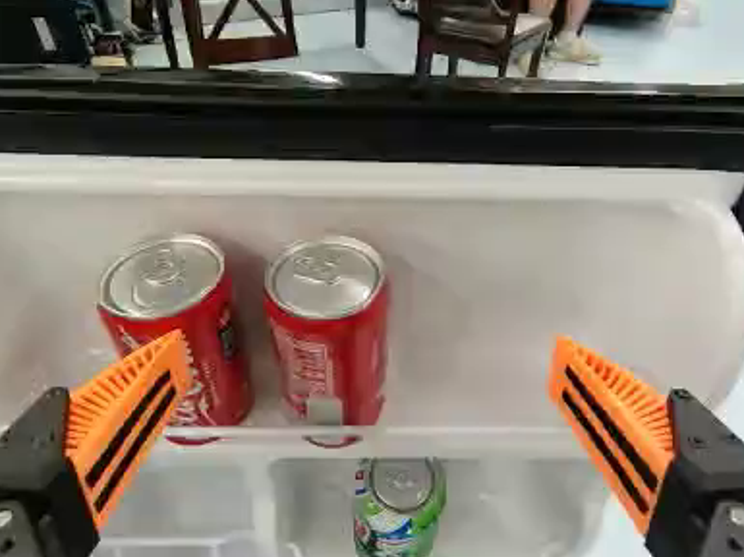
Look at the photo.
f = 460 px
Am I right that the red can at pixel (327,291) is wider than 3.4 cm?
yep
